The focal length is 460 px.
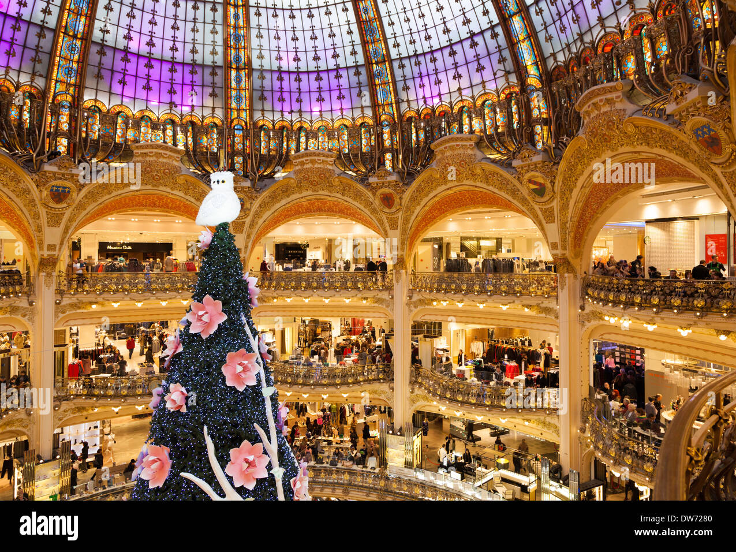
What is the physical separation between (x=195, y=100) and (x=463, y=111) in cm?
1204

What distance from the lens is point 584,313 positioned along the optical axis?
1671 centimetres

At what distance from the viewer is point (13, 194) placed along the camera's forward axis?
705 inches

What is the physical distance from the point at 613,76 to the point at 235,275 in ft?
43.6

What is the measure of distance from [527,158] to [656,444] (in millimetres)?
10092

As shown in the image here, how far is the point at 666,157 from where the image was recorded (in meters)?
12.6

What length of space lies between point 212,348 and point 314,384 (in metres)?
16.1

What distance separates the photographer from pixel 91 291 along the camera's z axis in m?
19.8

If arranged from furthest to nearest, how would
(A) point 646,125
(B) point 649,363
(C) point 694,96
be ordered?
(B) point 649,363 > (A) point 646,125 > (C) point 694,96

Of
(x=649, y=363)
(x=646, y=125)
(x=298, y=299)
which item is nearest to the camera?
(x=646, y=125)

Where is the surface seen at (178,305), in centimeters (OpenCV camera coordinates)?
(-916, 144, 2244)

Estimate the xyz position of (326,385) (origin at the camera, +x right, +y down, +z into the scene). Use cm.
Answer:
(-193, 509, 2151)

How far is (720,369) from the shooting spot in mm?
17183

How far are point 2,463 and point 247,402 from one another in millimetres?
21817

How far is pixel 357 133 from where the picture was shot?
21.7 meters

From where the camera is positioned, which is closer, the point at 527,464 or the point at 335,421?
the point at 527,464

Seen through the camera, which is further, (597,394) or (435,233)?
(435,233)

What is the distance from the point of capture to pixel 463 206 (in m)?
21.0

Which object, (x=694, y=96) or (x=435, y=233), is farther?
(x=435, y=233)

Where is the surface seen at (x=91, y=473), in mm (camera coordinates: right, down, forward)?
(-11690, 8358, 19588)

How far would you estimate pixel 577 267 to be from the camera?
55.8 feet

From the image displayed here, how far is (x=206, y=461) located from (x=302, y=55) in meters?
19.8

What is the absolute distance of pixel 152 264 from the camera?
23436 mm
